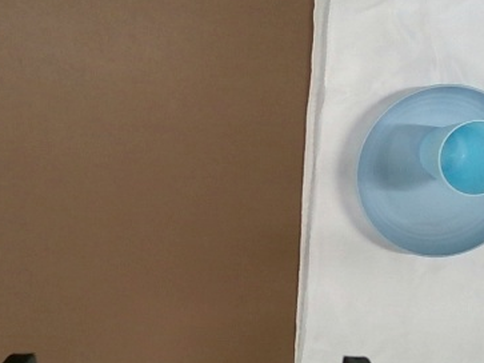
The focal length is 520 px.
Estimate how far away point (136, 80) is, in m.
0.592
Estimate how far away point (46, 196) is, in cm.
61.7
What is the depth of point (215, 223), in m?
0.619
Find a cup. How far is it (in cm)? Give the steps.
Location: (475, 158)
Edges: (466, 122), (466, 194)
Span in the image = 194 − 122 = 72 px
Real span ≈ 7.7 cm
Distance = focal length × real span / span in the image = 520 × 7.7 / 72 = 55.6 cm
